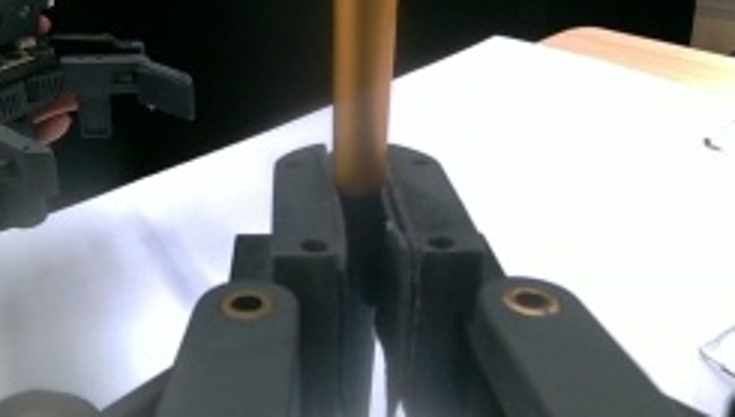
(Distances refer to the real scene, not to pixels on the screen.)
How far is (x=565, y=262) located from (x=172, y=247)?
24.6cm

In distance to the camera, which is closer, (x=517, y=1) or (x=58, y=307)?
(x=58, y=307)

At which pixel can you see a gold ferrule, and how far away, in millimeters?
(364, 49), 85 millimeters

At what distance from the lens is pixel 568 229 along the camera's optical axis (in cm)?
37.0

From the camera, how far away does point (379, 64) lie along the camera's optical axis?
87 mm

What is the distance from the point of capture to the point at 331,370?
8.3cm

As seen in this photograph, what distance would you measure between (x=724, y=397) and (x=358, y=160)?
0.772ft

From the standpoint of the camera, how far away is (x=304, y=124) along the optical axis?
1.810 ft

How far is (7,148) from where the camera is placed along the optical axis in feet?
0.848

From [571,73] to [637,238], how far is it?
0.220 m

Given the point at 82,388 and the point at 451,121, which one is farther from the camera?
the point at 451,121

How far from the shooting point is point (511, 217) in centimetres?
39.0

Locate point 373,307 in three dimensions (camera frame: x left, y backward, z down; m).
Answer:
(-0.001, -0.099, 0.015)

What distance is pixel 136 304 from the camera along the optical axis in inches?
15.21

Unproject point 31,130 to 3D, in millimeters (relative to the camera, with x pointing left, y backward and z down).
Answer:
(189, -347, -44)

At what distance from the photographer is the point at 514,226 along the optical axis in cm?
38.2

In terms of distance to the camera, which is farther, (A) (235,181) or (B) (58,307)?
(A) (235,181)
